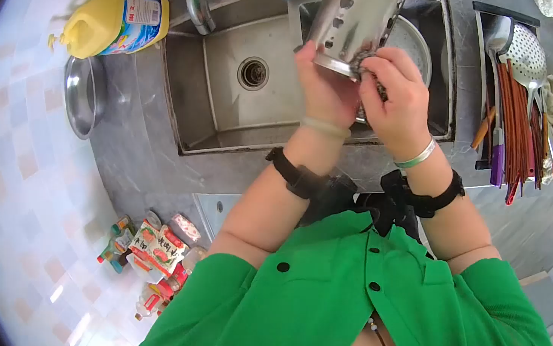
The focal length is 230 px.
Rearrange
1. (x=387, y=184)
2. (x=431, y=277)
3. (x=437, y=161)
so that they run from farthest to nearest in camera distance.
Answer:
(x=387, y=184) > (x=437, y=161) > (x=431, y=277)

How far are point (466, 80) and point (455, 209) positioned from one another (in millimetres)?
316

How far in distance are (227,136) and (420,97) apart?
27.49 inches

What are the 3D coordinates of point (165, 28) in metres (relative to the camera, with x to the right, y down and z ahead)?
(-0.315, -0.369, 0.477)

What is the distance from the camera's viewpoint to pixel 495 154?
30.1 centimetres

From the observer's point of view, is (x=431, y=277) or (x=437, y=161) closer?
(x=431, y=277)

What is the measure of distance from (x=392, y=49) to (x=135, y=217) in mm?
1081

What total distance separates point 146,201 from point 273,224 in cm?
71.6

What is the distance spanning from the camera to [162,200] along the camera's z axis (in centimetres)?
76.1

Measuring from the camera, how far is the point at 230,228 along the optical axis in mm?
317

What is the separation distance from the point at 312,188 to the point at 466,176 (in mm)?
421

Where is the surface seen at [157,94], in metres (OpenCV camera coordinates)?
(-0.361, -0.221, 0.592)

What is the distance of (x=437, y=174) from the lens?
0.229 meters

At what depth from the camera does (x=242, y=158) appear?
23.15 inches

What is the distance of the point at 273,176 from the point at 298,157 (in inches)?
1.64

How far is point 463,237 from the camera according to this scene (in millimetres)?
230

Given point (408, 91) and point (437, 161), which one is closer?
point (408, 91)

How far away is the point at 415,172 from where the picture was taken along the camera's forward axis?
0.803ft

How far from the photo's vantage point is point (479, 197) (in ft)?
3.737

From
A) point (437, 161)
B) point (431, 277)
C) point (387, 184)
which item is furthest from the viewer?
point (387, 184)

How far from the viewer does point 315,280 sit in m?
0.198

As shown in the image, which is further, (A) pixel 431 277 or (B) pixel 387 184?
(B) pixel 387 184

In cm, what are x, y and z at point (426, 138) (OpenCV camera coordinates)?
(16.4, -3.8, 21.6)
